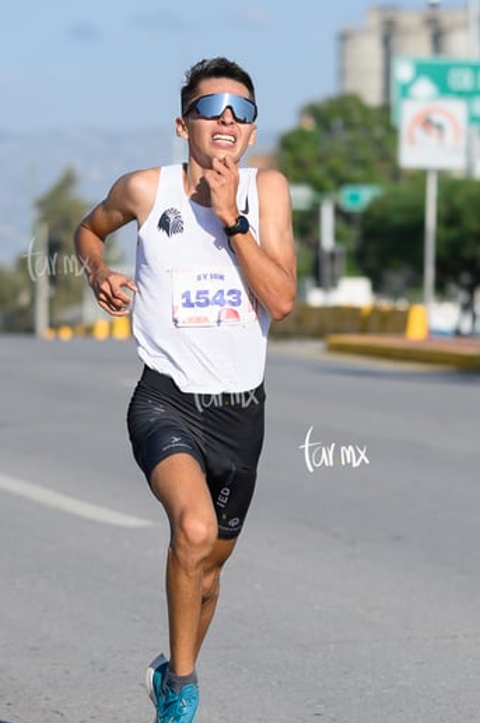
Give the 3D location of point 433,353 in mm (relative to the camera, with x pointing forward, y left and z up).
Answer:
(29734, -2993, 119)

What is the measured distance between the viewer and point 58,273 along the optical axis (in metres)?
6.23

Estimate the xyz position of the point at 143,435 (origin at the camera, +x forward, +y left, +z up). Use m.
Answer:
(5.45, 0.27, -0.21)

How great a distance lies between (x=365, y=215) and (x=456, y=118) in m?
30.4

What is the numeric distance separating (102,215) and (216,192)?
57cm

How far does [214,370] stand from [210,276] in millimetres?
266

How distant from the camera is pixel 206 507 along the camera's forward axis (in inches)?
208

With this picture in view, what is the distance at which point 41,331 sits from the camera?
64718 mm

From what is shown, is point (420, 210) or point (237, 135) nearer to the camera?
point (237, 135)

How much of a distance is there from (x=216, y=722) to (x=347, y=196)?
51798 mm

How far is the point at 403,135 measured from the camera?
129ft

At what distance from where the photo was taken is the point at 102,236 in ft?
18.8

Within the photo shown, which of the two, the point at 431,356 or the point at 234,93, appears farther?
the point at 431,356

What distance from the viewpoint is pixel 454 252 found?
213 feet

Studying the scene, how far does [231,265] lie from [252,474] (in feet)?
2.03

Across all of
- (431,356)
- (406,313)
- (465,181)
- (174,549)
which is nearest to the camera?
(174,549)

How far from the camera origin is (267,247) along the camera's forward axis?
17.7 feet

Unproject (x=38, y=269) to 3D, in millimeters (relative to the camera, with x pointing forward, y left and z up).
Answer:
(6011, 632, 288)

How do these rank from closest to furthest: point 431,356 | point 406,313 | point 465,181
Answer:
point 431,356 → point 406,313 → point 465,181

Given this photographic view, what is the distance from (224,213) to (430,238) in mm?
30864

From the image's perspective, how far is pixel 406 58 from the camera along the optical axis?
3944cm

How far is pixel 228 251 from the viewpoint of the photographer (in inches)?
212

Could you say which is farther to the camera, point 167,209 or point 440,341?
point 440,341
